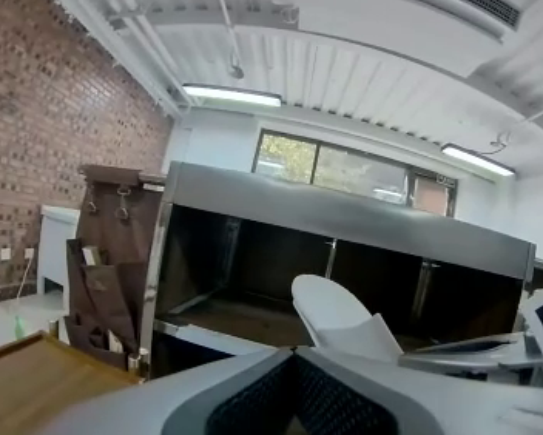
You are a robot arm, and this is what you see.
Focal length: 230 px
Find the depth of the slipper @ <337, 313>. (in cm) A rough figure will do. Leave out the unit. 28
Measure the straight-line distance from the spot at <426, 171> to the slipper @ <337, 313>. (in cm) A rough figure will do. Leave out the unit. 432
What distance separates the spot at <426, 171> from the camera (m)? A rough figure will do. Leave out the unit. 3.58
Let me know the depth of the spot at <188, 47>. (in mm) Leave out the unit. 2395
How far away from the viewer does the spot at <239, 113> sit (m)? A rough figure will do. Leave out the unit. 3.58
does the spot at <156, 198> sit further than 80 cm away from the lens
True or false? false
